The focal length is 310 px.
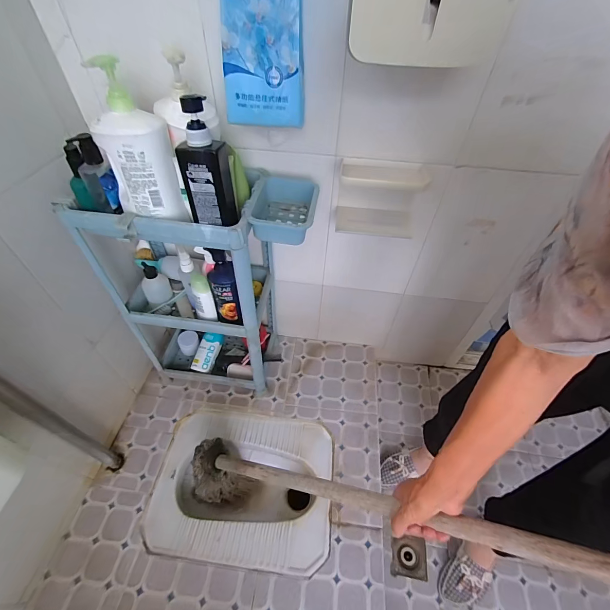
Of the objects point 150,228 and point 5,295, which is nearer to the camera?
point 150,228

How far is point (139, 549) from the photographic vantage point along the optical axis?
786 mm

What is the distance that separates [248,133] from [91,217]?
1.149 feet

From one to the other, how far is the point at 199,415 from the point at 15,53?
3.113ft

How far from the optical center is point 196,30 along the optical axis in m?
0.579

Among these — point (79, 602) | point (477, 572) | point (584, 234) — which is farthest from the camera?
point (477, 572)

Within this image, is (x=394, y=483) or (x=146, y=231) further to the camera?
(x=394, y=483)

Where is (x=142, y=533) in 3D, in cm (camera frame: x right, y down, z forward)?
(-42.0, 59.1, 80.9)

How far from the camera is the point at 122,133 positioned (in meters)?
0.484

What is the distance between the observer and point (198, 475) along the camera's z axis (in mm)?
747

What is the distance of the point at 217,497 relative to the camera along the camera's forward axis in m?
0.887

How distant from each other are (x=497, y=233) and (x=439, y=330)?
1.346ft

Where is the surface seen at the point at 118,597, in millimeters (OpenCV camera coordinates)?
(-433, 679, 725)

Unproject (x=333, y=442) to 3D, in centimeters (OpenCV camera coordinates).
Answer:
(8.6, 41.9, 95.6)

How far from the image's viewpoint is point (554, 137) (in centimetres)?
61.7

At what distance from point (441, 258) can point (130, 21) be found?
860 millimetres

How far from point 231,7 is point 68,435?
89.6 centimetres

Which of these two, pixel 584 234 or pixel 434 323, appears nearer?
pixel 584 234

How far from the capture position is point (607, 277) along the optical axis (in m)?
0.197

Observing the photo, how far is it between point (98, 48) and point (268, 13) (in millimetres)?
385

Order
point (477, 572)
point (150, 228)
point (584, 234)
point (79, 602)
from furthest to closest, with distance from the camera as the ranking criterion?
point (477, 572)
point (79, 602)
point (150, 228)
point (584, 234)

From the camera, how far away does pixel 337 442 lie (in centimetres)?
95.5

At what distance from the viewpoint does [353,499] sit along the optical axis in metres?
0.521
